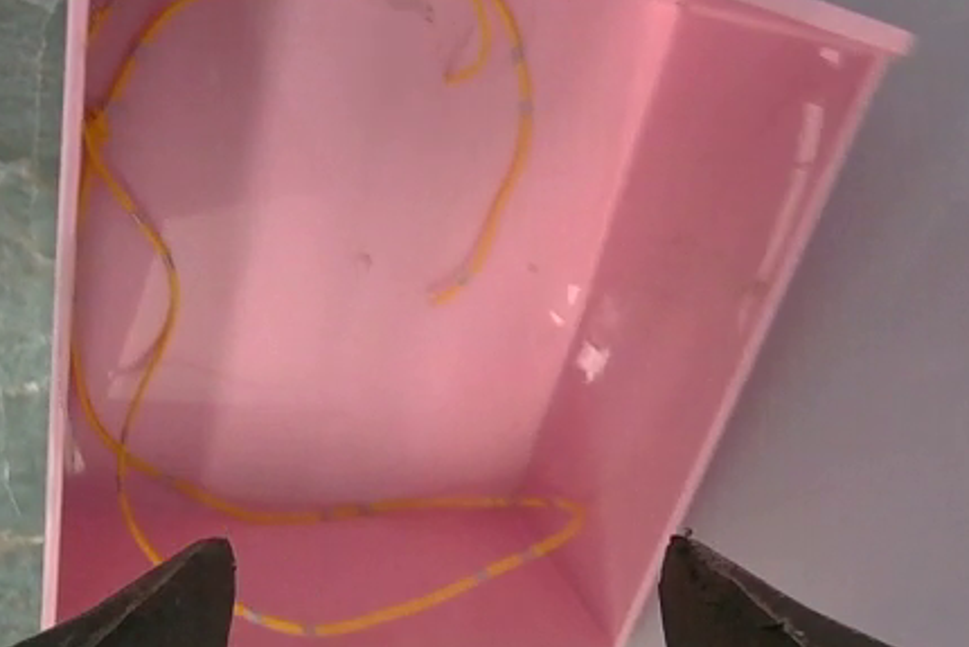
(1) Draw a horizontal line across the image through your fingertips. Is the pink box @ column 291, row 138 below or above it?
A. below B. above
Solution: B.
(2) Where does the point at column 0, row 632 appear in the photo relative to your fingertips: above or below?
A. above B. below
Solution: B.
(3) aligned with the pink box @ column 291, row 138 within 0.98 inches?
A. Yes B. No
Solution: B.
